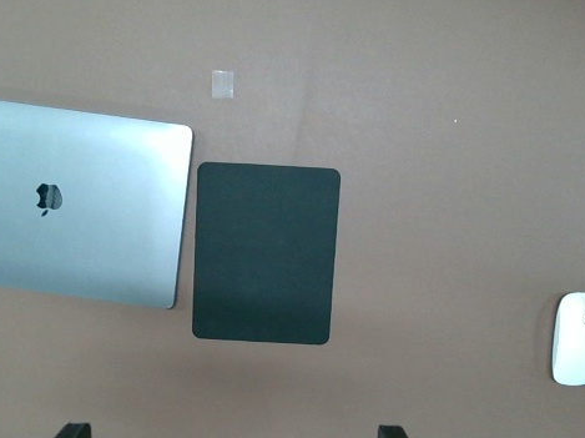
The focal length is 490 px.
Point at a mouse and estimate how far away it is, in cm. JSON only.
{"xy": [581, 317], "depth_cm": 55.2}
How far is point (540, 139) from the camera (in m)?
0.544
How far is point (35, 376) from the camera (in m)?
0.587
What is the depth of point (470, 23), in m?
0.530
